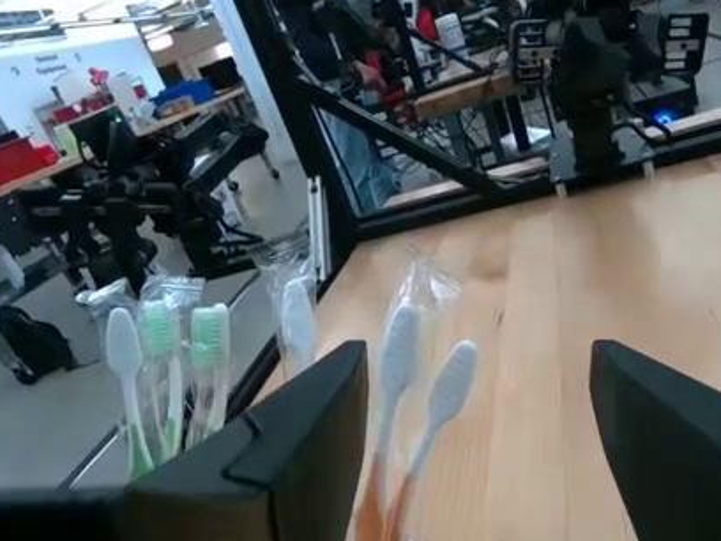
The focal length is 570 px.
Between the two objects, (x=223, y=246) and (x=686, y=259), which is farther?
(x=223, y=246)

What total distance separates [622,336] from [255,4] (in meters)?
0.586

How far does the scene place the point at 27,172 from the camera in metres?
3.743

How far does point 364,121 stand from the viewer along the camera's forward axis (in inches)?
29.47

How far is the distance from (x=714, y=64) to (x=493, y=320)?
4.700 m

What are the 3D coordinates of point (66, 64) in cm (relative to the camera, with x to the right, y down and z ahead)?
(-254.6, -180.5, 534.5)

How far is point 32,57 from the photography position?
205.32 inches

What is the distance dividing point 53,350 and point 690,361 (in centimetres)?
363.1

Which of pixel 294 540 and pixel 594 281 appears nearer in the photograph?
pixel 294 540

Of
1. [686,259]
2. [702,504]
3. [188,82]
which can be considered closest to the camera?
[702,504]

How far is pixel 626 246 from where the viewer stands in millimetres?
522

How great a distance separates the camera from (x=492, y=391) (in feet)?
1.347

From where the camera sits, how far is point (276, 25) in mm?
728

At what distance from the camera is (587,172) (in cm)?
68.4

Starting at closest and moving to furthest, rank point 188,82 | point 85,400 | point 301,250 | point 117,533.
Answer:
1. point 117,533
2. point 301,250
3. point 85,400
4. point 188,82

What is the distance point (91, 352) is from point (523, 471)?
11.628ft

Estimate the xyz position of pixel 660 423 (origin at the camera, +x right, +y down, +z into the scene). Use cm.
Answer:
(4.2, 2.2, 7.6)

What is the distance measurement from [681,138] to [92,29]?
5.805 meters

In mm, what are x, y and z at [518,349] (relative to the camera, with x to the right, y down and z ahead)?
(126, 62, 445)

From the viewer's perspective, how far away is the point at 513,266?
0.581m

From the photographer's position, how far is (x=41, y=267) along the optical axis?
4182 mm

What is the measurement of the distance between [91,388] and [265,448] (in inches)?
129.43

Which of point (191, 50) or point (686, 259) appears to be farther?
point (191, 50)
